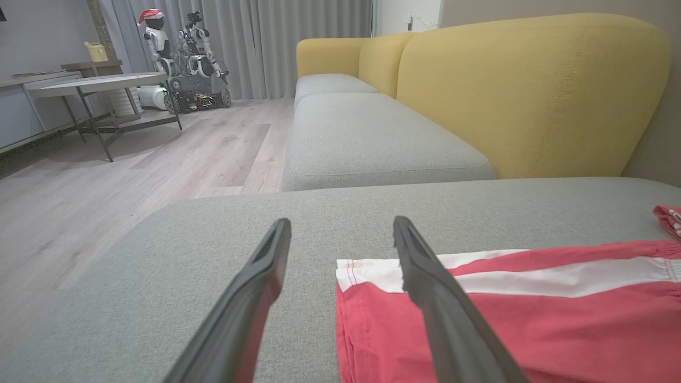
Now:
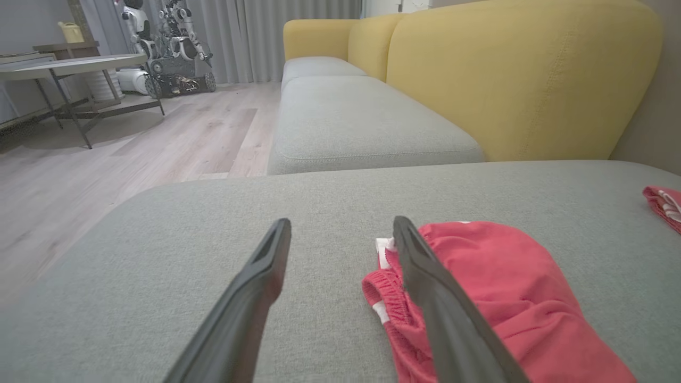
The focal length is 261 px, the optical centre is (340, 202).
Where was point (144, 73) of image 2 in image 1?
[164, 90]
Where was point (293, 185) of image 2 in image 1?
[309, 202]
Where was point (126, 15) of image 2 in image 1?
[148, 35]
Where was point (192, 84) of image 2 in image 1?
[209, 100]
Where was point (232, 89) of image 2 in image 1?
[246, 104]
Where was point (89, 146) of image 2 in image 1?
[110, 159]
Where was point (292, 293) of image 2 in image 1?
[310, 307]
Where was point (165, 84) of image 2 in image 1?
[183, 100]
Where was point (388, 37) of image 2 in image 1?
[398, 55]
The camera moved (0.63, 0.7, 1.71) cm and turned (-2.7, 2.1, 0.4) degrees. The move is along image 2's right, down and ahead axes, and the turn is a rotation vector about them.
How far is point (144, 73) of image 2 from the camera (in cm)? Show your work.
In image 1: (164, 90)
Lens distortion: small
Corrected for the turn = (164, 90) rotated by (2.7, -2.1, -0.4) degrees = (145, 73)
Parallax in x = 145 − 144 = 1 px, too small to triangulate
Depth by eye ≈ 260.2 cm
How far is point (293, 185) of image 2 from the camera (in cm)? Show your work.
In image 1: (309, 202)
Lens distortion: small
Corrected for the turn = (309, 202) rotated by (2.7, -2.1, -0.4) degrees = (299, 190)
Parallax in x = 299 − 293 = 6 px, too small to triangulate
Depth by eye ≈ 41.3 cm
